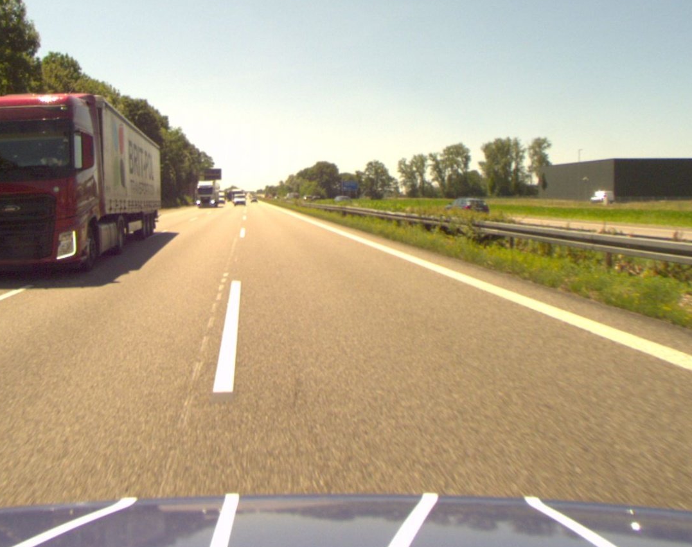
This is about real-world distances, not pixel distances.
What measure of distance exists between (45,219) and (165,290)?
2810 mm

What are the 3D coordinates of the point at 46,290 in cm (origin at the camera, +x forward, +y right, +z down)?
(1008, -560, 34)

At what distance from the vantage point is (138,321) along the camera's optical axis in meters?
7.69

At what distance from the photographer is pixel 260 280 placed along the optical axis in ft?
36.6

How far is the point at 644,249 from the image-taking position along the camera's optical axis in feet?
33.7

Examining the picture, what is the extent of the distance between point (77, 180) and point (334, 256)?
6.83 m

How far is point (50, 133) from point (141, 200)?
347 inches

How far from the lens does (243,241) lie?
798 inches

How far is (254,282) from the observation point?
10918mm

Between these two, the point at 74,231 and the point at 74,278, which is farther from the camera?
the point at 74,278

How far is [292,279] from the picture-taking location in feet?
37.0

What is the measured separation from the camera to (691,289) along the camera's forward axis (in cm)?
988

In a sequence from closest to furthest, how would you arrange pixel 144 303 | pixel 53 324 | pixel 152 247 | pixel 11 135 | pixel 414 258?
1. pixel 53 324
2. pixel 144 303
3. pixel 11 135
4. pixel 414 258
5. pixel 152 247

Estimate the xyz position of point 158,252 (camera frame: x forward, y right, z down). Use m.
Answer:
(16.59, -5.66, -0.58)

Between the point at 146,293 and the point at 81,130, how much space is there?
13.2 feet

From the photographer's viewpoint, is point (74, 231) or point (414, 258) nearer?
point (74, 231)

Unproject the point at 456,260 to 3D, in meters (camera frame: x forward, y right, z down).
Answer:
(14.25, 2.33, -0.36)

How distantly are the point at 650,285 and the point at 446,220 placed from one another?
31.2ft

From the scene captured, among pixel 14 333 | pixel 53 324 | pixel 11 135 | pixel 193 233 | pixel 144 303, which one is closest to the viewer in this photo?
pixel 14 333

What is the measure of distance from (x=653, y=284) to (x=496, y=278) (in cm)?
233

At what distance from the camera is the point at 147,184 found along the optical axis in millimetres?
20524

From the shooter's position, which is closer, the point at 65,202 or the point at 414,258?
the point at 65,202

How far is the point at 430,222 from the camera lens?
2093 centimetres
